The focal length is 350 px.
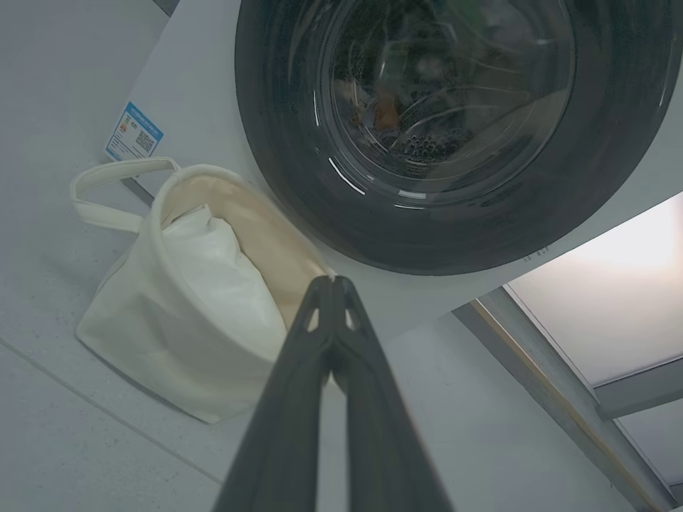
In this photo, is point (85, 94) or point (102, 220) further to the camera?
point (85, 94)

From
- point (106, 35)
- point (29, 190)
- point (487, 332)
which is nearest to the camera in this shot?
point (29, 190)

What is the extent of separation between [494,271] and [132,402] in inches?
21.65

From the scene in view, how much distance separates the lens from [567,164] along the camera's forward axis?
1.347 feet

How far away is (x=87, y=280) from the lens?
0.503 m

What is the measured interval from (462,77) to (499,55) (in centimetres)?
4.8

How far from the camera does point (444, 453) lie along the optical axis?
0.870 m

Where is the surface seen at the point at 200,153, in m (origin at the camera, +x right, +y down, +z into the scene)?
(-0.225, -0.163, 0.552)

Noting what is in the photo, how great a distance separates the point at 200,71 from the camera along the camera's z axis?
0.477 m

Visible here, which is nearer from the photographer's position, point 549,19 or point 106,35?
point 549,19

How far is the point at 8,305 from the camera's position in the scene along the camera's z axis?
0.421m

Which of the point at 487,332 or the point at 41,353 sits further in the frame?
the point at 487,332

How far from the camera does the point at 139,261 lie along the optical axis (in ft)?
1.219

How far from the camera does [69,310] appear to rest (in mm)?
466

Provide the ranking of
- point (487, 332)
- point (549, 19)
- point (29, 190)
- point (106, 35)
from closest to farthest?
point (549, 19), point (29, 190), point (106, 35), point (487, 332)

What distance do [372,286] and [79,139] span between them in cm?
59.2

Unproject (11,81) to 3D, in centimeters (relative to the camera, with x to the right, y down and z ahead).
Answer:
(-58.0, -30.6, 57.4)

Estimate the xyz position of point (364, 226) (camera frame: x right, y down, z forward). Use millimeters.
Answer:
(32, -43, 515)

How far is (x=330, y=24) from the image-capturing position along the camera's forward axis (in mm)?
423

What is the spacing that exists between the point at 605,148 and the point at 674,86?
0.081 m

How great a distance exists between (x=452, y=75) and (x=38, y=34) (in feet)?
2.706

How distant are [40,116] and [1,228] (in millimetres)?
249

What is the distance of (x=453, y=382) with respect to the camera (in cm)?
107.0
